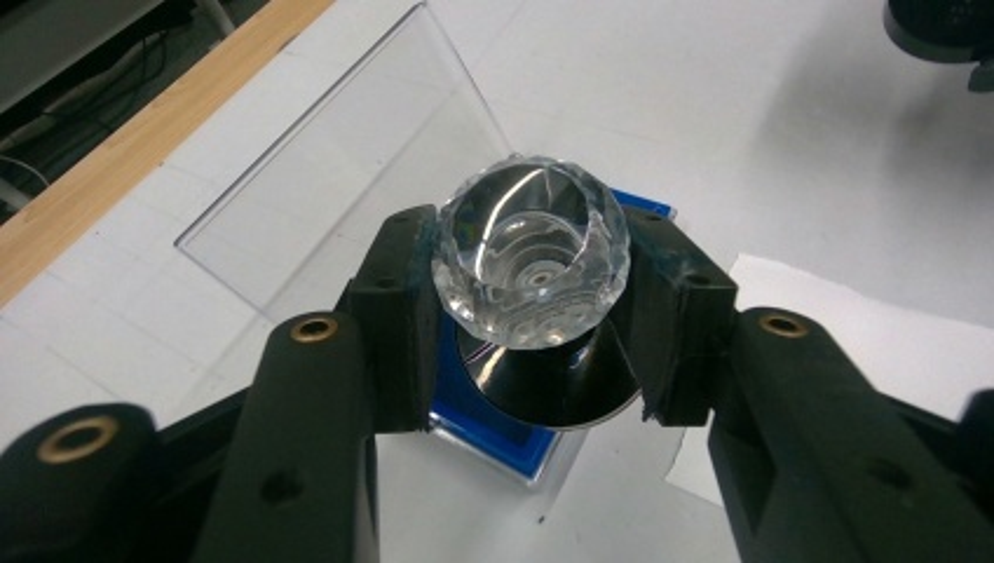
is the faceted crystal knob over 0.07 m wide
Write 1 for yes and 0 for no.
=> 0
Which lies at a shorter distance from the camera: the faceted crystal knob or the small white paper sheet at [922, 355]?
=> the faceted crystal knob
